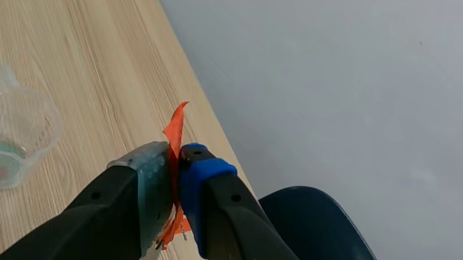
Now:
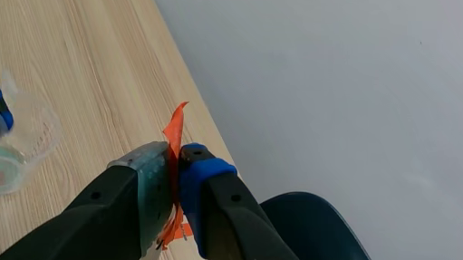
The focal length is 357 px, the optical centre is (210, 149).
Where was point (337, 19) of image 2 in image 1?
[340, 12]
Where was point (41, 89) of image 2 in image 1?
[42, 83]
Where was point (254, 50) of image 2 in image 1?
[256, 44]
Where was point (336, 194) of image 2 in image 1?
[338, 188]
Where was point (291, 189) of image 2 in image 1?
[293, 184]
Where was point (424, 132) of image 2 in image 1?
[427, 126]
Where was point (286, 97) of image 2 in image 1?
[289, 91]
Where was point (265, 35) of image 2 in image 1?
[268, 29]
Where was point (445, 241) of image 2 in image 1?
[447, 235]
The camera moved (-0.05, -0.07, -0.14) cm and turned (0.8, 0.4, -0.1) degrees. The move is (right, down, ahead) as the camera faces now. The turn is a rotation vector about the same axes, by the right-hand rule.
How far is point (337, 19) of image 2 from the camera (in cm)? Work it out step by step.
Match in image 1: (340, 12)
Lens distortion: small
With the camera's turn undone = (340, 12) rotated by (-0.8, -0.4, 0.1) degrees = (337, 18)
Parallax in y = 18 - 19 = -1 px, too small to triangulate
Depth ≈ 87.6 cm
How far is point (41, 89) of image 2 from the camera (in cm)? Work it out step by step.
Match in image 1: (42, 83)
Lens distortion: small
With the camera's turn undone = (42, 83) rotated by (-0.8, -0.4, 0.1) degrees = (39, 88)
Parallax in x = 39 - 41 = -2 px, too small to triangulate
Depth ≈ 50.0 cm
